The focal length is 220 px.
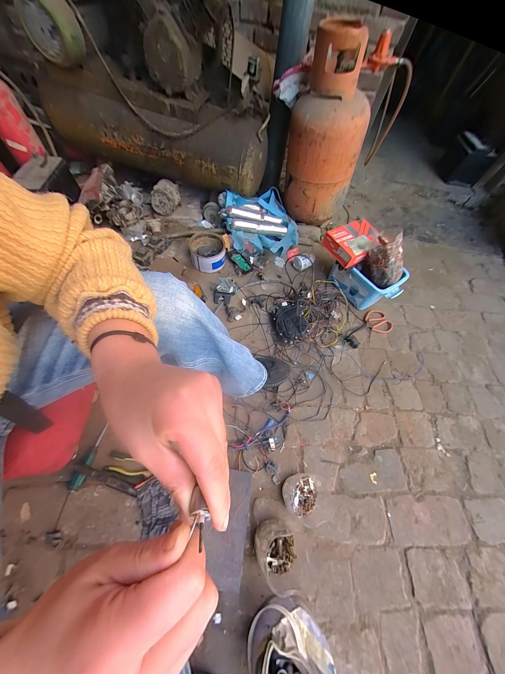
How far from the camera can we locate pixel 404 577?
549mm

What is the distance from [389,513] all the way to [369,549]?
10.5 centimetres

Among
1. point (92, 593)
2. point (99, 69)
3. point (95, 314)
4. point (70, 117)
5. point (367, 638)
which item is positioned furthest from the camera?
point (70, 117)

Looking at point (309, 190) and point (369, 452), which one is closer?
point (369, 452)

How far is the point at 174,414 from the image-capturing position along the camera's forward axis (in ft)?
0.426

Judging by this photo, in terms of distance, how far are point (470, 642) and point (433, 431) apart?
456 millimetres

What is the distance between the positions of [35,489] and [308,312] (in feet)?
3.126

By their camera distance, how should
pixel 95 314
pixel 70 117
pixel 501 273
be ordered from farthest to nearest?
1. pixel 501 273
2. pixel 70 117
3. pixel 95 314

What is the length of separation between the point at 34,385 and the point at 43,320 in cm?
11.6

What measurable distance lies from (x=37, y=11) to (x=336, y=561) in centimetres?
170.6

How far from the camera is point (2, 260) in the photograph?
198mm

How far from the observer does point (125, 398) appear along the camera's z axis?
147 mm

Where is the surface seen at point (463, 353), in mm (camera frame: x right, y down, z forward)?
(846, 67, 889)

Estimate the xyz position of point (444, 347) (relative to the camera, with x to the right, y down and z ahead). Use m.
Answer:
(0.777, 0.043, 0.899)

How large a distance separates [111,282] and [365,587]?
2.746 ft

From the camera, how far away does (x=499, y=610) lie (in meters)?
0.530

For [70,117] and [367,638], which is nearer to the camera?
[367,638]

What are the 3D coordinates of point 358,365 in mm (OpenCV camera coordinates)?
(393, 107, 820)

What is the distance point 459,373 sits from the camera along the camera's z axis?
33.24 inches

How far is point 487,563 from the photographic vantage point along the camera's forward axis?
1.878 ft

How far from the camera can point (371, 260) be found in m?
0.832

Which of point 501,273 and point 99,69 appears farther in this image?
point 501,273

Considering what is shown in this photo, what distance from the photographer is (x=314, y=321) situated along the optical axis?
858 millimetres
